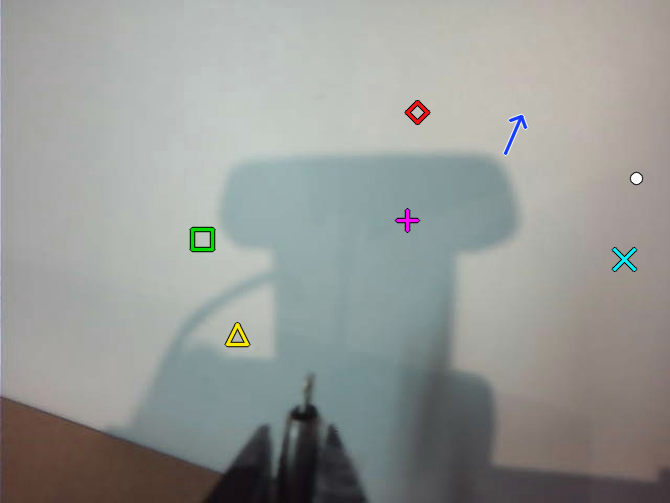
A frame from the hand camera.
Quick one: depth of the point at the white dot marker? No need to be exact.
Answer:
Looking through the camera, the point at the white dot marker is about 5 in away.
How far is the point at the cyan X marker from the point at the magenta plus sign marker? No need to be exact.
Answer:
The real-world distance between the point at the cyan X marker and the point at the magenta plus sign marker is approximately 2 in.
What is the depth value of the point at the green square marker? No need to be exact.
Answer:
The z-distance from the camera to the point at the green square marker is 6 in.
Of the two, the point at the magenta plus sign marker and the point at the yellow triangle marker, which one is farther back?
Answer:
Comparing the point at the yellow triangle marker and the point at the magenta plus sign marker, the more distant object is the point at the yellow triangle marker.
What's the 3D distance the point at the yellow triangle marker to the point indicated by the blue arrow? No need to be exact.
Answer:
Measured point to point, the point at the yellow triangle marker and the point indicated by the blue arrow are 4 in apart.
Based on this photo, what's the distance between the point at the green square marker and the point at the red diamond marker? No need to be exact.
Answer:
From the point at the green square marker to the point at the red diamond marker it is 3 in.
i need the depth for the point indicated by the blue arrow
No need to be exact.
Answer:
The point indicated by the blue arrow is at a depth of 5 in.
